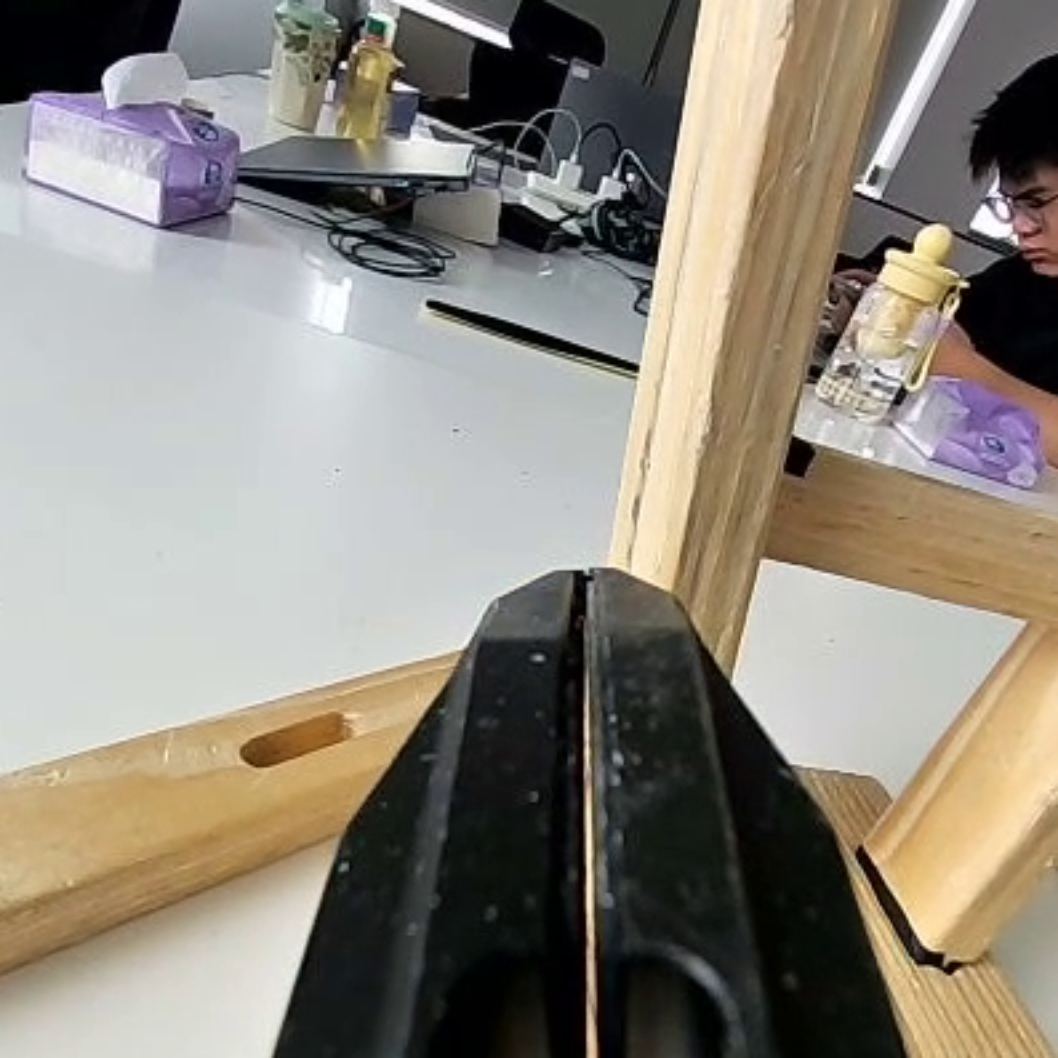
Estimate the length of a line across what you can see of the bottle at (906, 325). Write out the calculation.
True size ≈ 7.9 cm
Edges: (863, 304), (937, 341)
Size in the image = √((937 − 863)² + (341 − 304)²) = 83 px
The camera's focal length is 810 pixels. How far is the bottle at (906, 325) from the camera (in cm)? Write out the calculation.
Distance = focal length × true size / size in the image = 810 × 7.9 / 83 = 77.1 cm
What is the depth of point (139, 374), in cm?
37.5
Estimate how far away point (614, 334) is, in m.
0.769
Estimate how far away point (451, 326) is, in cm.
60.6
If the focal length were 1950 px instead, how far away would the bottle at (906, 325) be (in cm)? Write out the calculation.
Distance = focal length × true size / size in the image = 1950 × 7.9 / 83 = 185.6 cm
